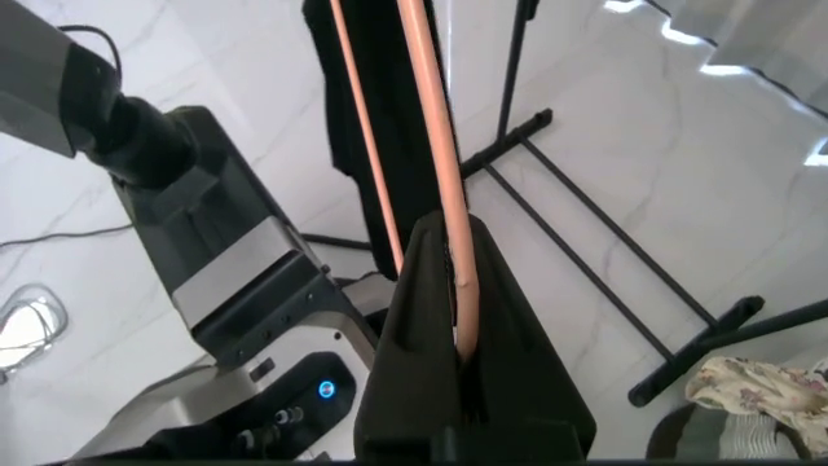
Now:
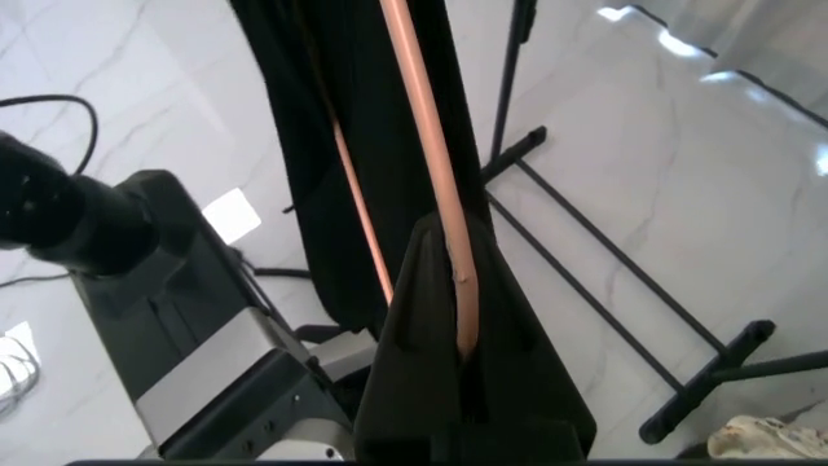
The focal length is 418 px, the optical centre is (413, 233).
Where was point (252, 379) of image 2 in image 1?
[273, 276]
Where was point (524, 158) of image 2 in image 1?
[530, 139]
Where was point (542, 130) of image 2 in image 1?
[548, 112]
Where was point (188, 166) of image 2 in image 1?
hidden
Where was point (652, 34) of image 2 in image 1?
[657, 25]
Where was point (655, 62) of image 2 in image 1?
[661, 53]
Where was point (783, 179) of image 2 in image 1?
[780, 165]
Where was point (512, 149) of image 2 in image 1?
[519, 129]
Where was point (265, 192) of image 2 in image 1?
[286, 161]
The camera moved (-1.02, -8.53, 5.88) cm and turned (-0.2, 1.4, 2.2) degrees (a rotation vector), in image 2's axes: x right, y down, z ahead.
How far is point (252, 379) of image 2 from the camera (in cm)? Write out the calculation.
Same point in image 1: (273, 276)
Lens distortion: small
With the camera's turn undone = (273, 276) rotated by (0.2, -1.4, -2.2) degrees = (263, 280)
Parallax in y = 280 - 379 = -99 px
Pixels from centre = 280 - 233 = 47 px
Depth = (focal length · move down - pixels from centre · move ahead) / parallax = (418 · (-8.53) - 47 · 5.88) / (-99) = (-3565.54 - 276.36) / (-99) = -3841.9 / (-99) = 38.8 cm
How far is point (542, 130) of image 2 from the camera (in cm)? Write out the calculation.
Same point in image 1: (548, 112)
Lens distortion: small
With the camera's turn undone = (548, 112) rotated by (0.2, -1.4, -2.2) degrees = (532, 106)
Parallax in y = 106 - 130 = -24 px
Pixels from centre = 106 - 233 = -127 px
Depth = (focal length · move down - pixels from centre · move ahead) / parallax = (418 · (-8.53) - (-127) · 5.88) / (-24) = (-3565.54 - (-746.76)) / (-24) = -2818.78 / (-24) = 117.4 cm
